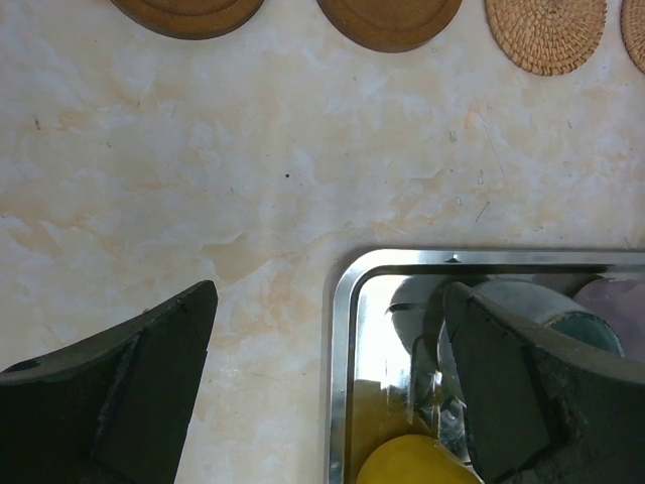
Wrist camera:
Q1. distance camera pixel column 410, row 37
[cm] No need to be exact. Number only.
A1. 26

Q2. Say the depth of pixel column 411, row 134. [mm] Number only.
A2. 278

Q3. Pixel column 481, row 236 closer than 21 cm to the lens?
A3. nope

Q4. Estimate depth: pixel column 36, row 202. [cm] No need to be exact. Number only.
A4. 22

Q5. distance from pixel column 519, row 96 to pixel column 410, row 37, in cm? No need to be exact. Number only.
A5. 10

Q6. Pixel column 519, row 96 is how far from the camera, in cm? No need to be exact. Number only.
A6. 30

